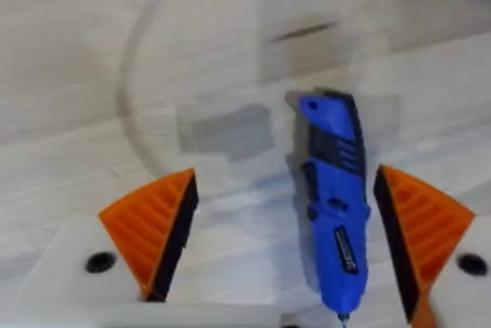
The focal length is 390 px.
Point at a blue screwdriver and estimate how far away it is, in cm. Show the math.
Pixel: (337, 221)
Edges: (308, 211), (367, 205)
Size in the image = √((367 - 308)² + (211 - 205)²) = 59 px
Actual size ≈ 4.9 cm
Distance from the camera = focal length · actual size / size in the image = 390 · 4.9 / 59 = 32.4 cm
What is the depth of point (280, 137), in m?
0.338
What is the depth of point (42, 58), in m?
0.291
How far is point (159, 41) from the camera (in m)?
0.302
